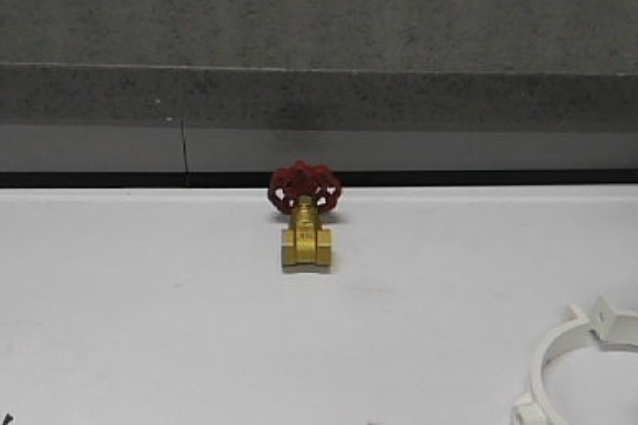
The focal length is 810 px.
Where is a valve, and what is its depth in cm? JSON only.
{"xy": [304, 191], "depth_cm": 56.6}
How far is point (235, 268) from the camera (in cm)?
54.4
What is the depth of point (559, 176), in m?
0.647
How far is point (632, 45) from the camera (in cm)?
61.2
